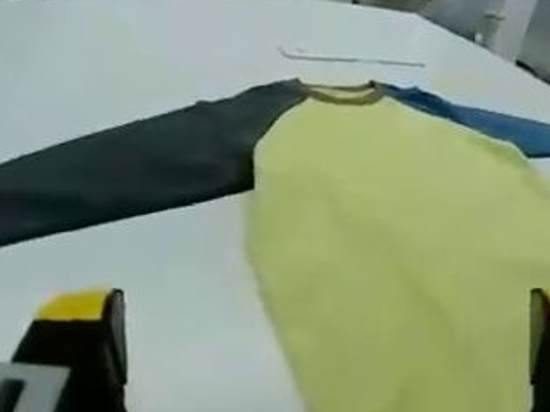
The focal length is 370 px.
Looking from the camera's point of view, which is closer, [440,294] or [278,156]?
[440,294]

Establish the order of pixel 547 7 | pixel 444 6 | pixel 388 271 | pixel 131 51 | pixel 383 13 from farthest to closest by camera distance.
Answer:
pixel 547 7 → pixel 444 6 → pixel 383 13 → pixel 131 51 → pixel 388 271

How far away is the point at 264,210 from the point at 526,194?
10.87 inches

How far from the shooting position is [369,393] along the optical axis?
0.173 m

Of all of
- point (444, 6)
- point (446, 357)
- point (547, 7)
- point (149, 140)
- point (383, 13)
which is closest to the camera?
point (446, 357)

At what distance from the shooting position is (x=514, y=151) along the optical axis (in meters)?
0.380

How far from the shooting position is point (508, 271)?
242mm

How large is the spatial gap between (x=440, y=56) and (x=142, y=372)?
2.684 feet

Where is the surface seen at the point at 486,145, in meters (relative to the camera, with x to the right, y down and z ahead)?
(0.251, -0.065, 0.384)

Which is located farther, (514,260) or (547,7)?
(547,7)

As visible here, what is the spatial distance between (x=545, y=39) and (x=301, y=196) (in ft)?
17.121

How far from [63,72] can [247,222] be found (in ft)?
1.225

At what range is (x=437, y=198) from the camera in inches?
12.22

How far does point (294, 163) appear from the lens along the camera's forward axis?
0.324 metres

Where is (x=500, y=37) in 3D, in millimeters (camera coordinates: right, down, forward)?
(2606, -1890, 3364)

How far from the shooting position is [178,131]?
344mm

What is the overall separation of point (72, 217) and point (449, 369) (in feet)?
0.873

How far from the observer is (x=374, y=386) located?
17.6 cm

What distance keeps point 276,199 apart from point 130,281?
130 millimetres

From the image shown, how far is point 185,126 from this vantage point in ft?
1.153

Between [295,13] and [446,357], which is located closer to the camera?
[446,357]

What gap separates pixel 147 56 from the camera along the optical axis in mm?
497

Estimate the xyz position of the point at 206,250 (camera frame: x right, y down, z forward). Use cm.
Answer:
(-4.6, 3.0, 24.4)
